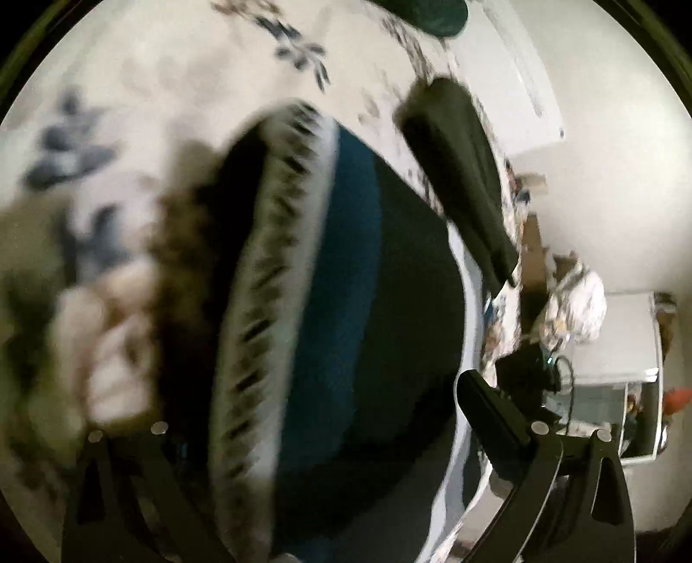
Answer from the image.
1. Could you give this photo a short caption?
Gripper over folded cloth on a floral bedspread
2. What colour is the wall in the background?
Off-white
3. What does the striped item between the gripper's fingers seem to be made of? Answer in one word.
Fabric
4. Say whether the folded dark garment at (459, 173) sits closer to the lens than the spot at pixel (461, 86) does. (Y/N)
Y
